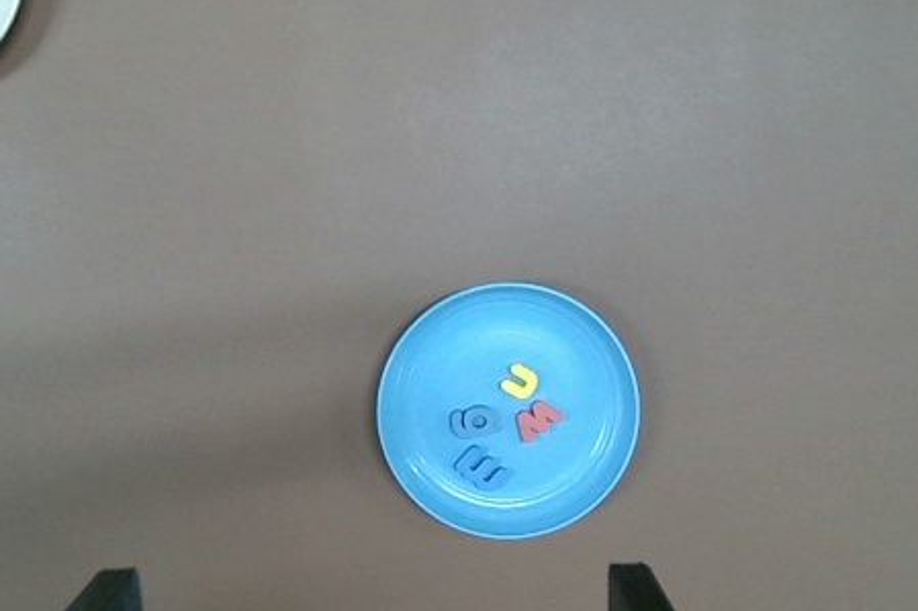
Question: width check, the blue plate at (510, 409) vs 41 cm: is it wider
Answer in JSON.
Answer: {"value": false}

